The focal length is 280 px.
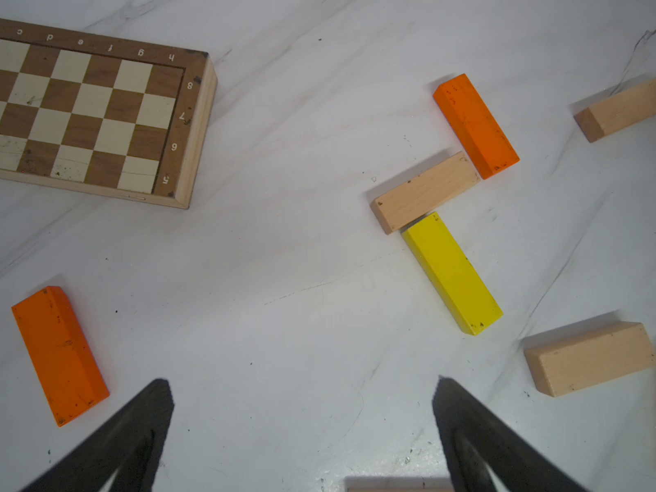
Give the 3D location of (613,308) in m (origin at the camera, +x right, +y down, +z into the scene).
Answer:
(0.233, 0.048, 0.250)

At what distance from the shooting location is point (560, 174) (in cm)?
26.6

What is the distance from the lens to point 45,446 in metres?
0.182

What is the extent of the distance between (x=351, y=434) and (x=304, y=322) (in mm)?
82

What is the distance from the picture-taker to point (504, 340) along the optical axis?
9.24 inches

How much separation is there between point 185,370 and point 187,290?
57 millimetres

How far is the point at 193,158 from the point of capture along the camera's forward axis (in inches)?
8.51

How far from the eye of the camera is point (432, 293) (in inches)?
9.23

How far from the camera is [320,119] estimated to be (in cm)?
25.1

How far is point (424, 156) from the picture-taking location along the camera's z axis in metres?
0.255

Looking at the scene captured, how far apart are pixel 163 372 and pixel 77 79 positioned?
226mm

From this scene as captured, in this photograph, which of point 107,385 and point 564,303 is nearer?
point 107,385

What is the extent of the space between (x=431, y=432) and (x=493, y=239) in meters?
0.153

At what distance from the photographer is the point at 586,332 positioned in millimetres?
242

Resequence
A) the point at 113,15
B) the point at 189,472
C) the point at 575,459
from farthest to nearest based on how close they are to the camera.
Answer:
the point at 113,15, the point at 575,459, the point at 189,472

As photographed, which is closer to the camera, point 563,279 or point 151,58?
point 151,58

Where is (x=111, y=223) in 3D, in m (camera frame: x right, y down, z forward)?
(-0.180, -0.017, 0.213)

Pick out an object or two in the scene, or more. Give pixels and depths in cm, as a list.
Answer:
- orange block [59,354]: 18.1 cm
